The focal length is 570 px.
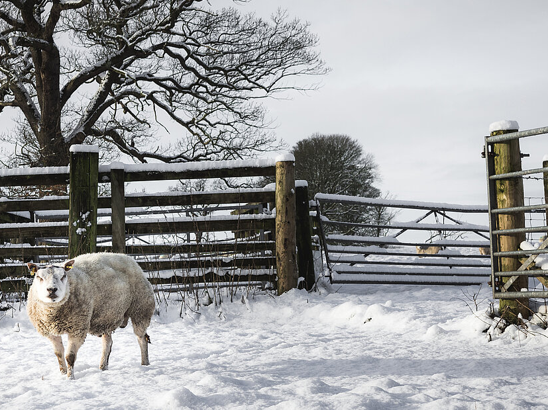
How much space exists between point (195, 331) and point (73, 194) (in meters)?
2.08

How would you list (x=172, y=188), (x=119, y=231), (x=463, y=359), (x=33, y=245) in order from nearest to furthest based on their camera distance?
1. (x=463, y=359)
2. (x=119, y=231)
3. (x=33, y=245)
4. (x=172, y=188)

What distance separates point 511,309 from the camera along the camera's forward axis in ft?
17.7

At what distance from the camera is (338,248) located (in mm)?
10129

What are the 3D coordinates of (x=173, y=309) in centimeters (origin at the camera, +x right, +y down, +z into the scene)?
(-118, 123, 660)

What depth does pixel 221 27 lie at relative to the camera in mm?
14898

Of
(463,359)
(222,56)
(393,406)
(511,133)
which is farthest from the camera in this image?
(222,56)

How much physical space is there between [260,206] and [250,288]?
10.9ft

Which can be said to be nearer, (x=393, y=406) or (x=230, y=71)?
(x=393, y=406)

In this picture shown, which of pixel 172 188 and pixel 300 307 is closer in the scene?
pixel 300 307

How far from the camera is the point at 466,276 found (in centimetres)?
1075

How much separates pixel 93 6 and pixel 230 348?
12.5 m

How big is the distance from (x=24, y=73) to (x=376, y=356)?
40.0 ft

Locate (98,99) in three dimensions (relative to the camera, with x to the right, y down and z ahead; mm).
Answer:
(-4582, -2760, 14583)

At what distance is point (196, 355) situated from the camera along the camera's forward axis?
4634 mm

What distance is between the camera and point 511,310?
5409mm

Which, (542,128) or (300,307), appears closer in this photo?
(542,128)

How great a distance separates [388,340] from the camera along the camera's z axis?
210 inches

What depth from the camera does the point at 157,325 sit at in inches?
242

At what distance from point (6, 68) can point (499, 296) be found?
1192 centimetres

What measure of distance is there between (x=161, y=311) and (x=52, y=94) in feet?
31.2

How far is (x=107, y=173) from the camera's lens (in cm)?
664

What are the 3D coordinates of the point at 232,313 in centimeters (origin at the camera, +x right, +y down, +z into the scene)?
(-49, 128, 667)
